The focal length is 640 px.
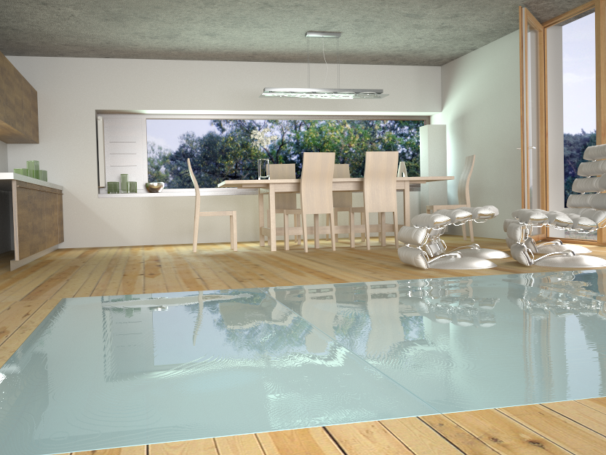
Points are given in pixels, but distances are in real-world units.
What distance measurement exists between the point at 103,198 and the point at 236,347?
6.61m

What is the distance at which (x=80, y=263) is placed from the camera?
5.82 m

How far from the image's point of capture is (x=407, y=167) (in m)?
9.83

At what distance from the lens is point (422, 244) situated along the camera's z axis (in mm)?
4551

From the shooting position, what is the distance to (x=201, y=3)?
6186 millimetres

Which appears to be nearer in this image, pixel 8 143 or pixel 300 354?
pixel 300 354

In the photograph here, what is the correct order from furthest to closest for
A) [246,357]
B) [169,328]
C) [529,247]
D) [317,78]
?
[317,78] > [529,247] > [169,328] > [246,357]

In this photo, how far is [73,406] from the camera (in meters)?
1.60

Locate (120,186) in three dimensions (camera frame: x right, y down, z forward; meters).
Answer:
(-2.50, -0.56, 8.76)

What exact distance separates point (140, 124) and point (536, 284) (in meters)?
6.45

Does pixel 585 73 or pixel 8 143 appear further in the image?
pixel 585 73

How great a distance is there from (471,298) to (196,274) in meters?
2.15

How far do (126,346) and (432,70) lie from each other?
8.03 m

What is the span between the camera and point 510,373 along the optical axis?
1.83 m

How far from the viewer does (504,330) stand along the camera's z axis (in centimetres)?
242

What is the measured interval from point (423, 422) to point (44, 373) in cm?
115

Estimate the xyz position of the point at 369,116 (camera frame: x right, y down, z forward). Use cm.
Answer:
(100, -165, 963)

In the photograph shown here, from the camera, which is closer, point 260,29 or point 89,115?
point 260,29

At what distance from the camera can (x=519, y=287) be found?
11.7ft

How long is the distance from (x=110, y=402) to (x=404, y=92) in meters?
8.30

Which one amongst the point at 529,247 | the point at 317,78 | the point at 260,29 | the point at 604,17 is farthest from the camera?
the point at 317,78

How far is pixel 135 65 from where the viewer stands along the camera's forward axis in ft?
27.6

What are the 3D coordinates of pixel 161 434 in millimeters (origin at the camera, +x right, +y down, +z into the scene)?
(-308, 448, 1393)
